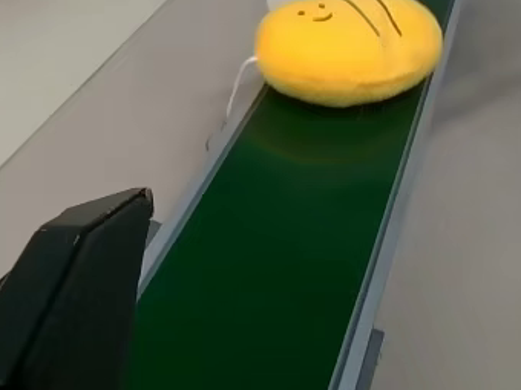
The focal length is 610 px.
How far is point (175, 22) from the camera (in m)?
0.45
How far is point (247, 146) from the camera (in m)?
0.28
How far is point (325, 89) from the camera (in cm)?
29.1
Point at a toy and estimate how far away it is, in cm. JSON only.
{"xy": [348, 48], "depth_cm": 28.8}
